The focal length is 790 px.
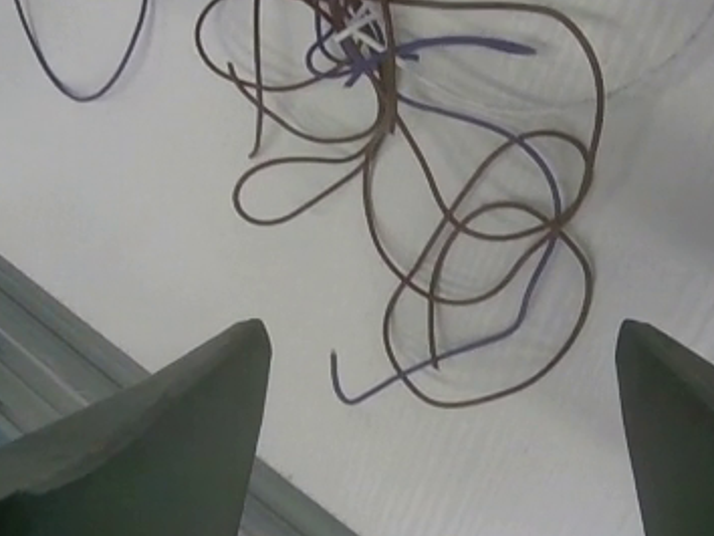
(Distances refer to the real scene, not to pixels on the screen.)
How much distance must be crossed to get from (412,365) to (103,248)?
16.6cm

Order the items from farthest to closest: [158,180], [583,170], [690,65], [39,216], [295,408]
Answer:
[39,216]
[158,180]
[295,408]
[583,170]
[690,65]

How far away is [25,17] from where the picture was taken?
37.0 centimetres

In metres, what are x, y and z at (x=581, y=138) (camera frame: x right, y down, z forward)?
(0.064, -0.037, 0.219)

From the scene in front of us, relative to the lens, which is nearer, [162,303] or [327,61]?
[327,61]

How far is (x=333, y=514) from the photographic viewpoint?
306 millimetres

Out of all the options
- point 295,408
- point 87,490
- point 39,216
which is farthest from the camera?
point 39,216

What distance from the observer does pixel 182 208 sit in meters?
0.327

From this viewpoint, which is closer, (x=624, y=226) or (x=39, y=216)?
(x=624, y=226)

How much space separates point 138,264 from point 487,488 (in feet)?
0.592

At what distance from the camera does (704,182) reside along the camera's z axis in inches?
7.89

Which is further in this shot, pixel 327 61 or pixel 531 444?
pixel 327 61

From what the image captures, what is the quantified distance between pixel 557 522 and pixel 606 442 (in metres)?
0.034

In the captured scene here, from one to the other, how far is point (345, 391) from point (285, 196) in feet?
0.245

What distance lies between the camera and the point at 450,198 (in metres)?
0.249

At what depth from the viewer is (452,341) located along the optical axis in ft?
0.846

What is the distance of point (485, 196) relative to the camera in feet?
0.793

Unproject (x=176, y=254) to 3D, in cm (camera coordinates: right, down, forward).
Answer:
(-7.3, -0.5, 33.4)

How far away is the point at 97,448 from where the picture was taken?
0.090 metres

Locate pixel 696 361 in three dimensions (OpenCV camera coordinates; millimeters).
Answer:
(53, 15, 118)

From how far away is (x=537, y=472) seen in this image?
246 mm

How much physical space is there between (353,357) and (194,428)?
175 mm

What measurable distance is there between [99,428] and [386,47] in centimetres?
18.6
